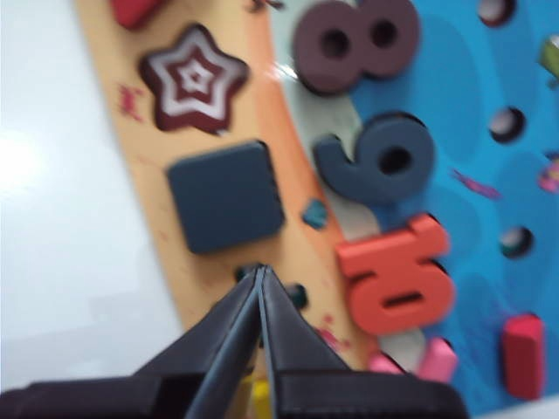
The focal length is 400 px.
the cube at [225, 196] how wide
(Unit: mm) 34 mm.
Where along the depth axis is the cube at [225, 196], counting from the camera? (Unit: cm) 13.0 cm.
